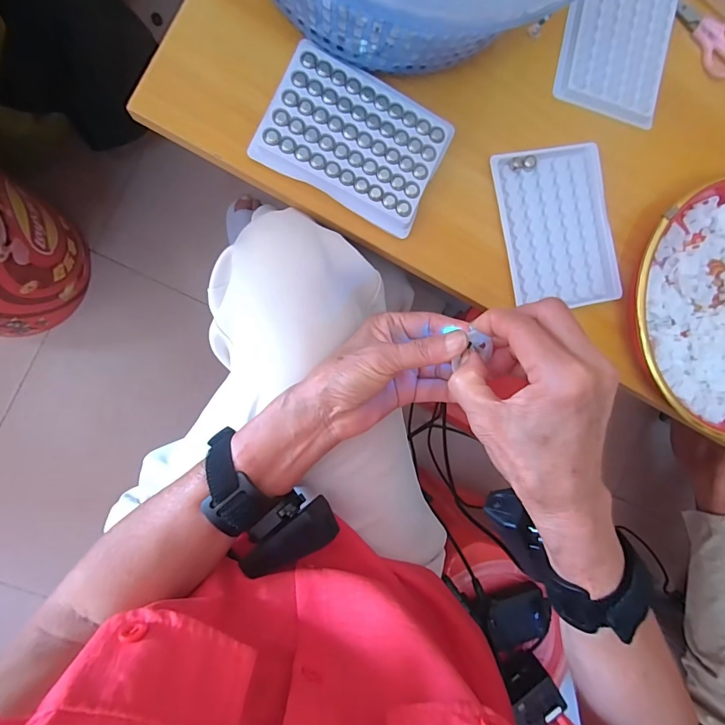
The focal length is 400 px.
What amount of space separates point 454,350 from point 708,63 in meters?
0.365

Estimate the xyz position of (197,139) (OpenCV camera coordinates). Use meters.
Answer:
(-0.115, -0.156, 0.281)

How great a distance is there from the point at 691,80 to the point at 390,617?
498 mm

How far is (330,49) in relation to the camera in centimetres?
27.8

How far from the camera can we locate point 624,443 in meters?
0.890

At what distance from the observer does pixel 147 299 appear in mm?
770

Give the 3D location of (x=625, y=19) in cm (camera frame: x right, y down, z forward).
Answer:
(21.5, -28.0, 32.8)

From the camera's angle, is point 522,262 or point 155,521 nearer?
point 155,521

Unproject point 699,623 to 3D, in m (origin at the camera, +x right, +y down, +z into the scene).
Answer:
(0.508, 0.394, 0.606)

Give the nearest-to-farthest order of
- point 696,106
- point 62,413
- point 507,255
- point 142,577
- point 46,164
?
point 142,577
point 507,255
point 696,106
point 46,164
point 62,413

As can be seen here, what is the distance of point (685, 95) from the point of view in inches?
13.85

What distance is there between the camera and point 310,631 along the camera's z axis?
10.63 inches

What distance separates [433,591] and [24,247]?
0.660 metres

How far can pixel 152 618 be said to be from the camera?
0.195 m

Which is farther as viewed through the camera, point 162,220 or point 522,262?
point 162,220

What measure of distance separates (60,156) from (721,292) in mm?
919

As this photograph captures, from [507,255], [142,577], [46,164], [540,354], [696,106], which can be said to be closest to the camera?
[540,354]

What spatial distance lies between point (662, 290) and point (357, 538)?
0.325 metres

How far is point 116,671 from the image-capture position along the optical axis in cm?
16.6

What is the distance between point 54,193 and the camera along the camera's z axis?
2.238ft

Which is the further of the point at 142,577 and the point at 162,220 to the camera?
the point at 162,220

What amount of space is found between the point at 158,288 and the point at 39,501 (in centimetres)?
45.2

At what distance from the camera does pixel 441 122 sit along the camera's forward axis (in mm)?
300
